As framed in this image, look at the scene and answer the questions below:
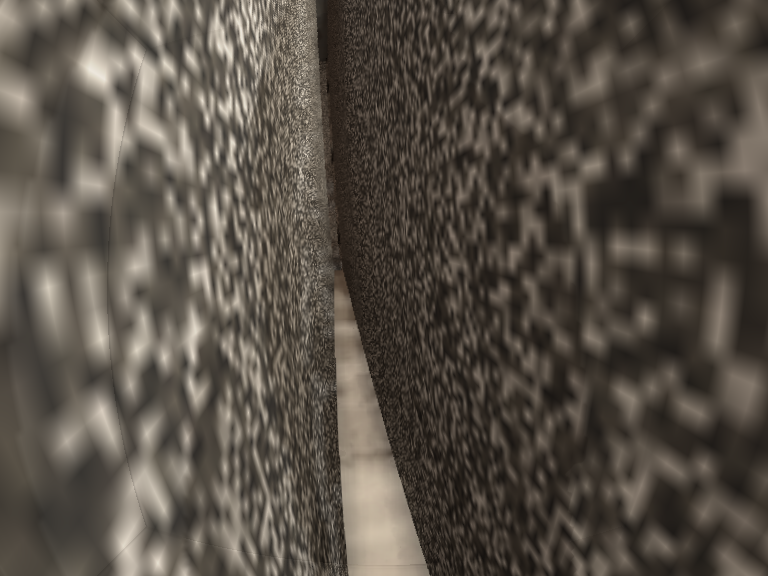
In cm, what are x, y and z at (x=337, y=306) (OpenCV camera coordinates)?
(-31.5, 12.5, 237.3)

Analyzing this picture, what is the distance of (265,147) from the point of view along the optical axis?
237 mm

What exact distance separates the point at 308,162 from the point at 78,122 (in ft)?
2.571

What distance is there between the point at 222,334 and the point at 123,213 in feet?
0.230

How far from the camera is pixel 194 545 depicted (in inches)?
2.50

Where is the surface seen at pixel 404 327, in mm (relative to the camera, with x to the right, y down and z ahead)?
(25, 48, 430)

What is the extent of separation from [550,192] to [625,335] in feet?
0.181

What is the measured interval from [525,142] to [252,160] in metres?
0.154

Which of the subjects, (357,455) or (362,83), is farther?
(357,455)

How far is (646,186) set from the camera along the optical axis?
6.7 cm

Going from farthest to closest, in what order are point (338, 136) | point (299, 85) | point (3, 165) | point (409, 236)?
point (338, 136), point (299, 85), point (409, 236), point (3, 165)

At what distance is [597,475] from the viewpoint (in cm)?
8.9

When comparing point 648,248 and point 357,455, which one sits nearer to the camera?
point 648,248

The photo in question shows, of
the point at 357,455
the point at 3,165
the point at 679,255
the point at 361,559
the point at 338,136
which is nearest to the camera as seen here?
the point at 3,165

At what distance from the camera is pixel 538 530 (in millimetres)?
124

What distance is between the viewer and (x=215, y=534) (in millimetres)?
77

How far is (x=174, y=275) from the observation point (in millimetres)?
86

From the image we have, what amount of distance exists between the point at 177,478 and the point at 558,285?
0.129 metres

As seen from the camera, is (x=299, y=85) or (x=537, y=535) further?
(x=299, y=85)

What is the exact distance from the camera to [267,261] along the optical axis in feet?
0.737

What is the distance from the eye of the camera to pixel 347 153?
1248 millimetres

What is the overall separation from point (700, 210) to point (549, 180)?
0.202ft

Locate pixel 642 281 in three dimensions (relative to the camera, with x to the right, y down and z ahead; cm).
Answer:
(6.5, -0.2, 7.3)
